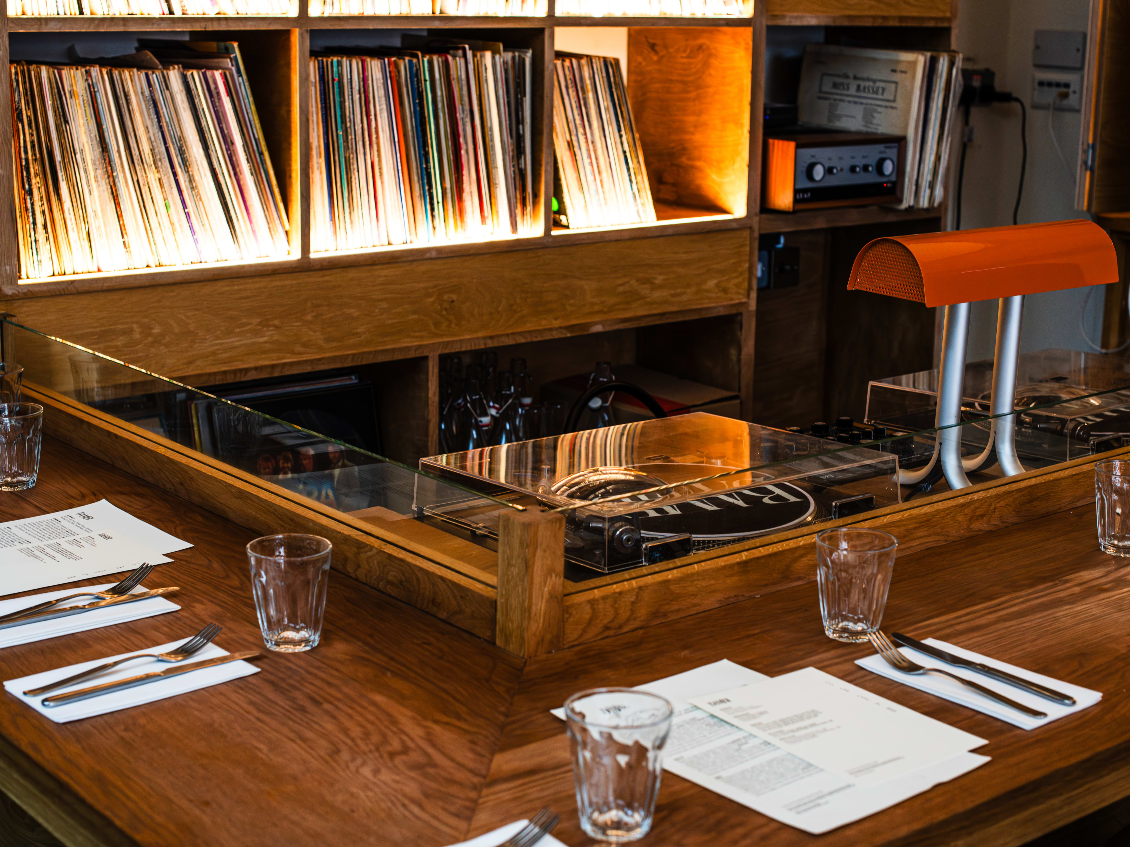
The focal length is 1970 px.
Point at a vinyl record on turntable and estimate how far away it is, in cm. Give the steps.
Position in the image: (695, 509)
Edge pixels: (555, 487), (819, 516)
Span in pixels = √((819 - 555)² + (516 - 487)²) = 266 px
True span ≈ 28.8 cm
Distance from the camera = focal length · true span / span in pixels = 1970 · 28.8 / 266 = 213.3 cm
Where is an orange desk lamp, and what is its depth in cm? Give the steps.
Position in the image: (967, 283)
Edge pixels: (915, 482), (1013, 227)
Span in pixels = √((1013 - 915)² + (482 - 227)²) = 273 px
True span ≈ 33.7 cm
Distance from the camera = focal length · true span / span in pixels = 1970 · 33.7 / 273 = 243.2 cm
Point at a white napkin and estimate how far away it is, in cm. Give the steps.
Position in the image: (987, 681)
Edge pixels: (860, 658), (1097, 701)
Span in pixels = √((1097 - 860)² + (701 - 658)²) = 241 px
True span ≈ 22.5 cm
Distance from the camera = focal length · true span / span in pixels = 1970 · 22.5 / 241 = 183.9 cm
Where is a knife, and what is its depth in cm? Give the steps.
Position in the image: (144, 680)
Edge pixels: (42, 703), (257, 650)
Span in pixels = √((257 - 42)² + (703 - 650)²) = 221 px
True span ≈ 20.7 cm
Distance from the camera = focal length · true span / span in pixels = 1970 · 20.7 / 221 = 184.5 cm
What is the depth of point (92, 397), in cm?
273.3
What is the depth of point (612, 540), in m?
1.997
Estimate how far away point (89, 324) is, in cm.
314.4
